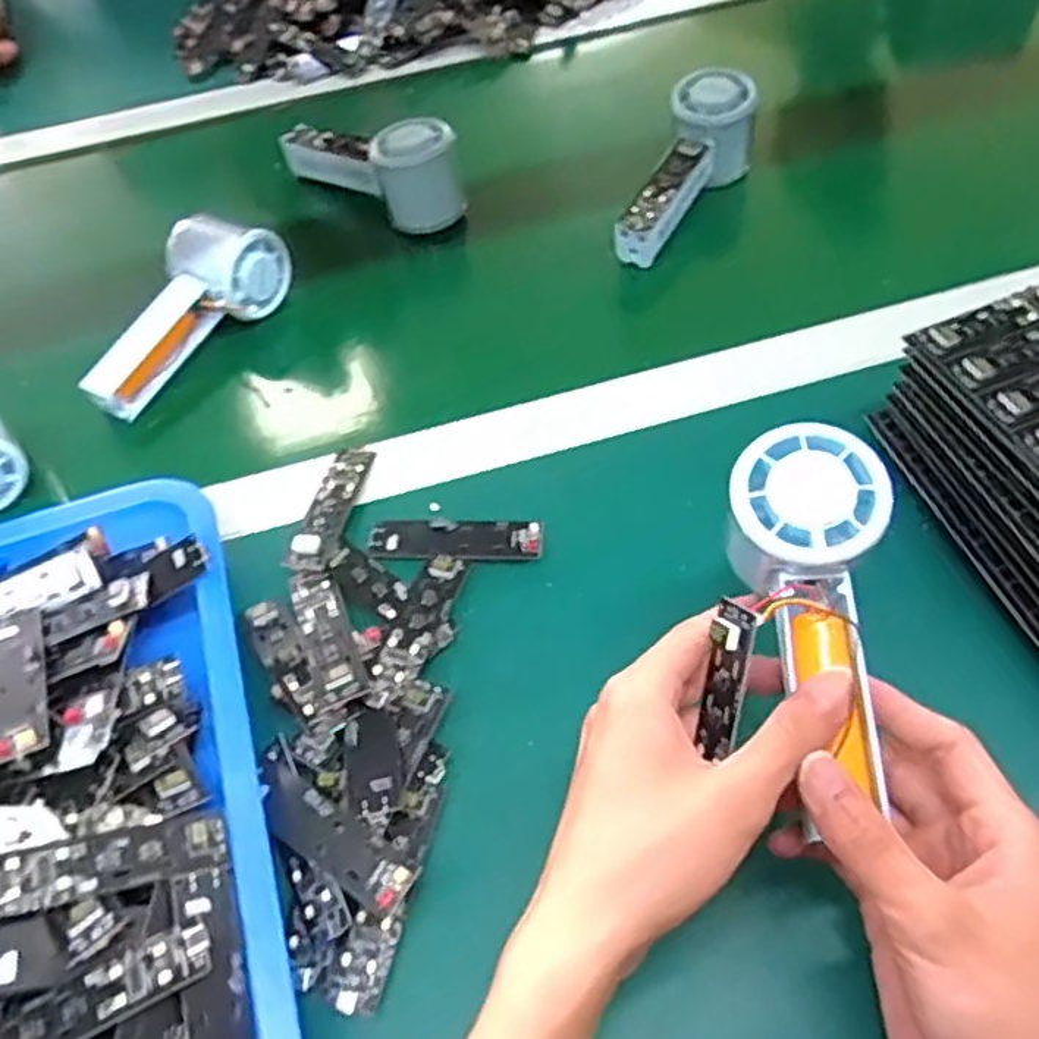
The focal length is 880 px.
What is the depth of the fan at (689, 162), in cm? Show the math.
Edges: (734, 69), (648, 269)
True span ≈ 15.1 cm
Span in the image = √((734 - 648)² + (269 - 69)²) = 218 px
Distance = focal length × true span / span in the image = 880 × 15.1 / 218 = 61.0 cm
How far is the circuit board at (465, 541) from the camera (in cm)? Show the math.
Edges: (369, 538), (543, 543)
True span ≈ 9.1 cm
Span in the image = √((543 - 369)² + (543 - 538)²) = 174 px
Distance = focal length × true span / span in the image = 880 × 9.1 / 174 = 46.0 cm
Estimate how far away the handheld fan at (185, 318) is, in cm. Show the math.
Edges: (247, 228), (131, 422)
True span ≈ 14.5 cm
Span in the image = √((247 - 131)² + (422 - 228)²) = 226 px
Distance = focal length × true span / span in the image = 880 × 14.5 / 226 = 56.5 cm
